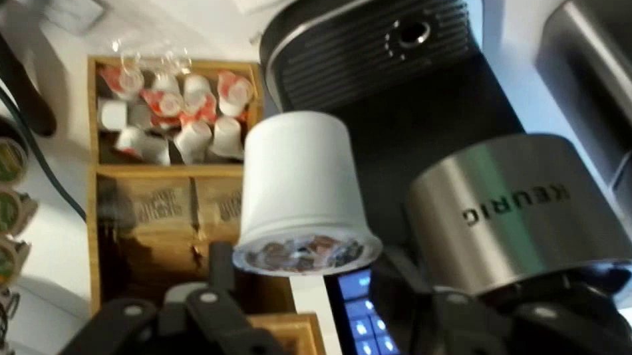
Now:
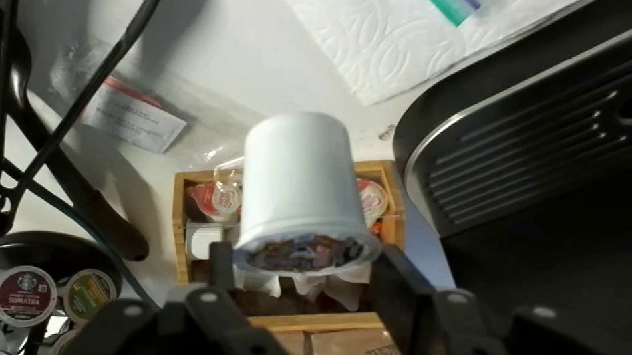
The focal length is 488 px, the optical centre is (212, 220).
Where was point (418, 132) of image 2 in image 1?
[277, 38]
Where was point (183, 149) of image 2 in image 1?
[97, 34]
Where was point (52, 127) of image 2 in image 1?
out of view
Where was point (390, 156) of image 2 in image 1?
[257, 59]
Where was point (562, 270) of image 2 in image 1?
[361, 146]
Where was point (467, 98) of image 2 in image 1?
[310, 14]
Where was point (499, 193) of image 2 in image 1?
[328, 91]
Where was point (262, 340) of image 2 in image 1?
on the gripper
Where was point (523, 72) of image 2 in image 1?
out of view
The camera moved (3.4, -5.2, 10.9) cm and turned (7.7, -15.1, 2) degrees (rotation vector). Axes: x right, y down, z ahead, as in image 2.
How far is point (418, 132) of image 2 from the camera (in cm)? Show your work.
Match in image 1: (277, 38)
Lens distortion: small
With the camera's turn undone = (277, 38) rotated by (-7.7, 15.1, -2) degrees = (405, 95)
Shift in y = 95 - 132 = -37 px
Pixels from centre = 95 - 220 = -125 px
Depth = (focal length · move down - pixels from centre · move ahead) / shift = (488 · (-5.2) - (-125) · 10.9) / (-37) = (-2537.6 - (-1362.5)) / (-37) = -1175.1 / (-37) = 31.8 cm
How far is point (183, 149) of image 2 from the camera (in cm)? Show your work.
Match in image 1: (97, 34)
Lens distortion: small
With the camera's turn undone = (97, 34) rotated by (-7.7, 15.1, -2) degrees = (225, 112)
Shift in x = 225 - 183 = 42 px
Pixels from centre = 225 - 212 = 13 px
Depth = (focal length · move right - pixels from centre · move ahead) / shift = (488 · 3.4 - 13 · 10.9) / 42 = (1659.2 - 141.7) / 42 = 1517.5 / 42 = 36.1 cm
